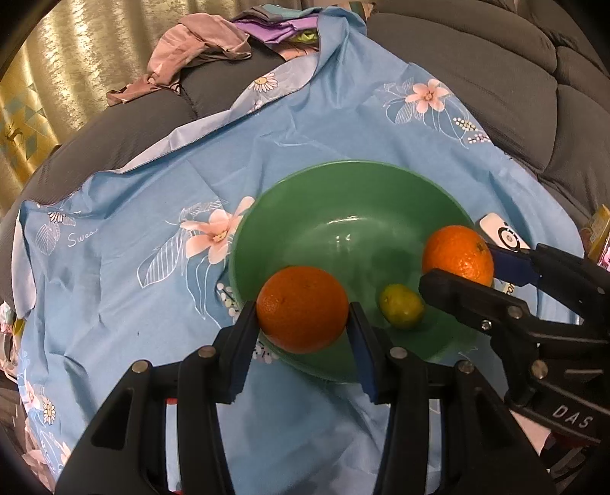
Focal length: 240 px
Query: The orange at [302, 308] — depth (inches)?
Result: 3.9
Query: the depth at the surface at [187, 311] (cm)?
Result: 23.2
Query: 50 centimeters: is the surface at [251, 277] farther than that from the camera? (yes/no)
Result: No
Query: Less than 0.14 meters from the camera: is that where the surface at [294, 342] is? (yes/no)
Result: Yes
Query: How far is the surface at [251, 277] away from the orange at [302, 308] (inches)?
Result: 4.2
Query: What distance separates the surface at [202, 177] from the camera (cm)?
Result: 36.6
